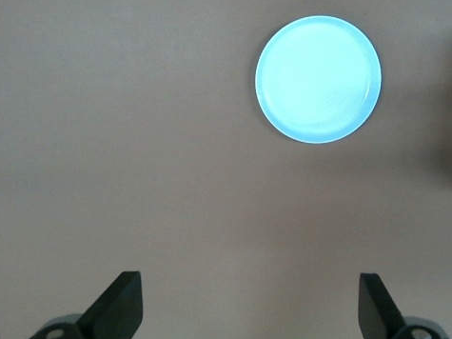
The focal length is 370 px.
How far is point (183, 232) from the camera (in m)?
0.626
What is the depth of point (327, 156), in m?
0.593
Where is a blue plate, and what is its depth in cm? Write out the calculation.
Pixel: (318, 73)
Edges: (318, 16), (318, 143)
Apparent span = 143 - 16 = 127 px
Actual span: about 18.6 cm
Depth = focal length * actual span / apparent span = 370 * 18.6 / 127 = 54.2 cm
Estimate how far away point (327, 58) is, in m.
0.553
